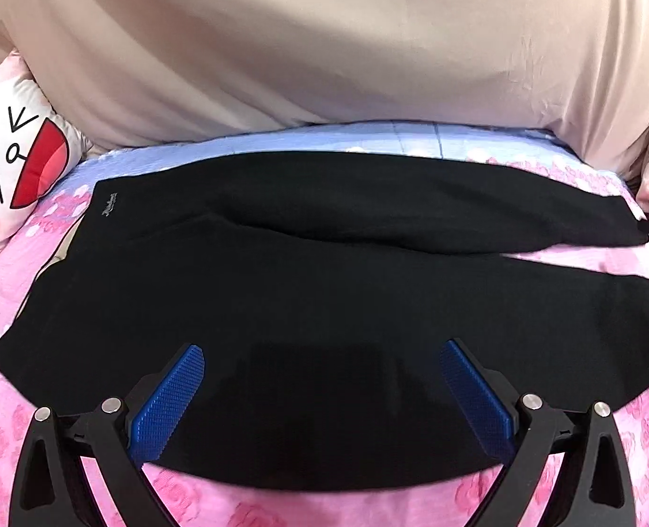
(1) Can you tell me which is farther away, the surface at <392, 221> or the spot @ <322, 45>?
Solution: The spot @ <322, 45>
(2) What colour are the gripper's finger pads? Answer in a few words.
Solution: Dark blue
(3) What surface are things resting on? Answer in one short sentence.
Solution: They are on a bed with a flowery pink and blue sheet.
(4) Report the depth value at the small pale logo @ <109, 206>.
Solution: 28.7cm
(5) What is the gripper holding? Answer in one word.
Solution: Nothing
(6) As seen in the photo, which lies farther from the camera: the black pants @ <322, 308> or the surface at <107, 155>?
Solution: The surface at <107, 155>
